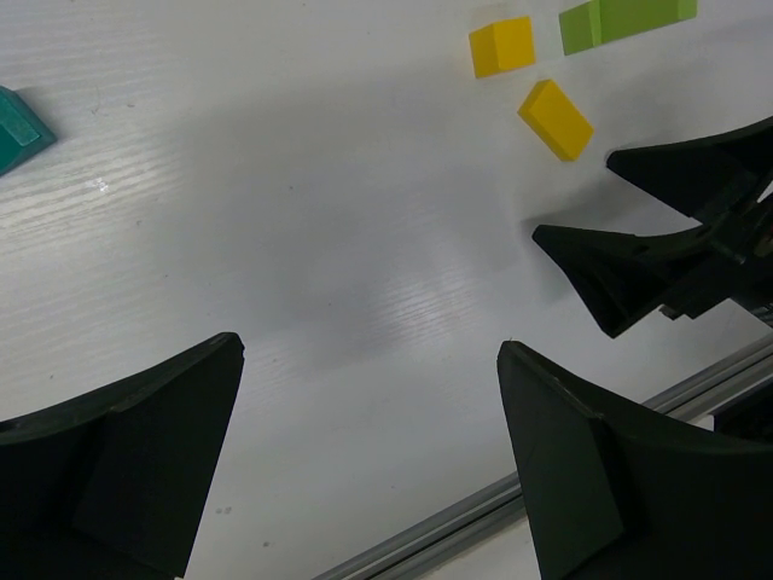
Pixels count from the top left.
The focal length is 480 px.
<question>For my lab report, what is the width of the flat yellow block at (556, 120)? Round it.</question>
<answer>0.03 metres</answer>
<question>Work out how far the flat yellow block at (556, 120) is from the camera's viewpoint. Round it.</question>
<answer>0.30 metres</answer>
